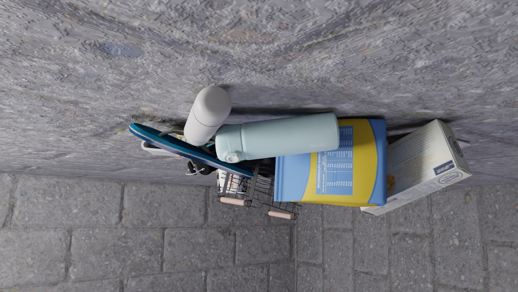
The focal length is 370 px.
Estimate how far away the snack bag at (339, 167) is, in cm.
70.5
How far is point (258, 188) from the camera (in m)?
0.987
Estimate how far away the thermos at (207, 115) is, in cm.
60.0
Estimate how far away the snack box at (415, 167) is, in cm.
72.0
